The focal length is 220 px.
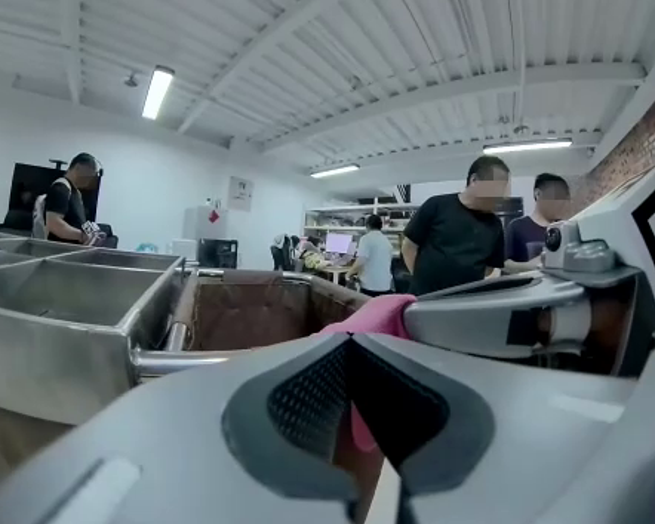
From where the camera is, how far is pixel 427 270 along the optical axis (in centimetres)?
93.1

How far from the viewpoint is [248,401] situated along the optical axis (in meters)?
0.062

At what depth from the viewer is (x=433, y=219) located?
0.913 m

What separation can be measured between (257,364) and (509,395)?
0.084m

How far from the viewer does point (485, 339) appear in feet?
0.382

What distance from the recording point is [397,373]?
0.078m

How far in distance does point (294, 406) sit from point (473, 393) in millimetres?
60

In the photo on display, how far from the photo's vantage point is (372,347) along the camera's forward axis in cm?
9.4

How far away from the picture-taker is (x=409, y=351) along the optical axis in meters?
0.086

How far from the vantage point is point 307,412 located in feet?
0.272

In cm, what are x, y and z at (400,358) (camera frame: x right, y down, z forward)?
(2.8, 3.8, 8.2)

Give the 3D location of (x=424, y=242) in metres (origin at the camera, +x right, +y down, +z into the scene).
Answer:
(0.438, -0.083, 0.951)

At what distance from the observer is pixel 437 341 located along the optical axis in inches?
5.28

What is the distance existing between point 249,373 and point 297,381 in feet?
0.055

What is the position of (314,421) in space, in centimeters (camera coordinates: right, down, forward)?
(-0.6, 6.8, 8.7)
